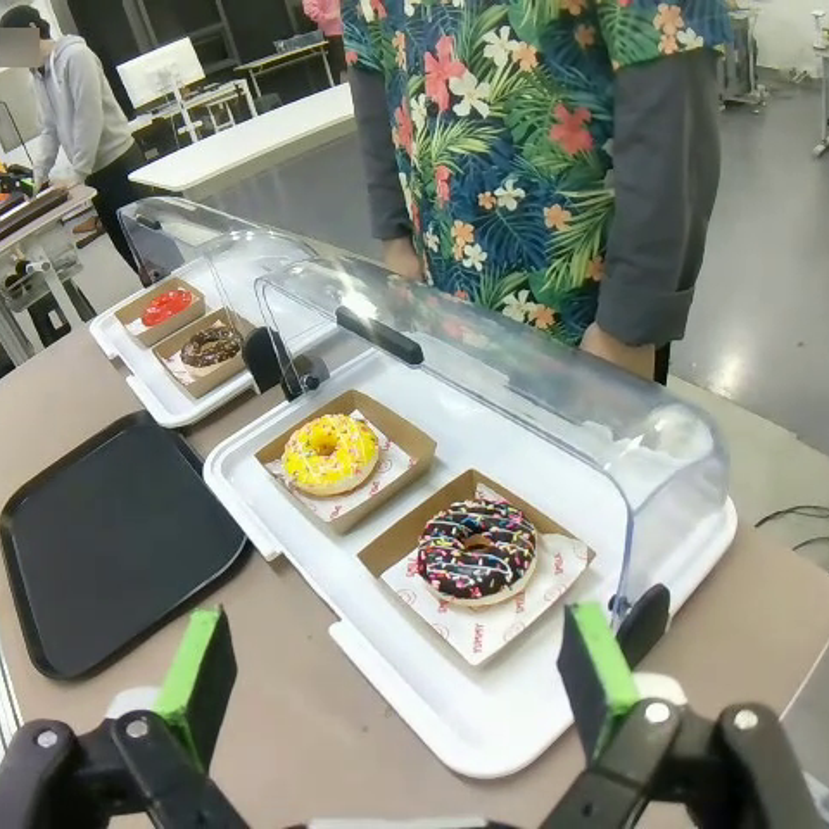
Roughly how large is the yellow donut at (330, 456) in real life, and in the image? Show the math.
Physical span ≈ 9.3 cm
Opposite edges: (284, 455), (377, 455)
Apparent span = 377 - 284 = 93 px
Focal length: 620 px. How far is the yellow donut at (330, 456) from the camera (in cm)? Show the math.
Distance from the camera = focal length × physical span / apparent span = 620 × 9.3 / 93 = 62.0 cm
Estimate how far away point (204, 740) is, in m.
0.110
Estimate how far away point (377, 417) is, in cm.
63.9
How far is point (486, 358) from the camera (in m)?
0.416
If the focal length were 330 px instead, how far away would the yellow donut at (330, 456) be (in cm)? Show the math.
Distance from the camera = focal length × physical span / apparent span = 330 × 9.3 / 93 = 33.0 cm
